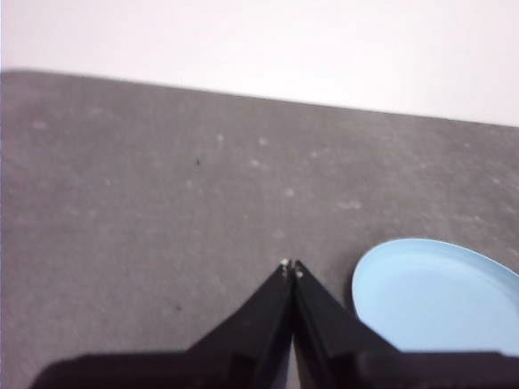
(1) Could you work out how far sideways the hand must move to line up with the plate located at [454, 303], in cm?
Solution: 15.6 cm to the right.
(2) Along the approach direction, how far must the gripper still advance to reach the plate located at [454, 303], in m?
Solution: Roughly 0.213 m.
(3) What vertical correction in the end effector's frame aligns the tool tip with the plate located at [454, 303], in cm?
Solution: 16.5 cm down.
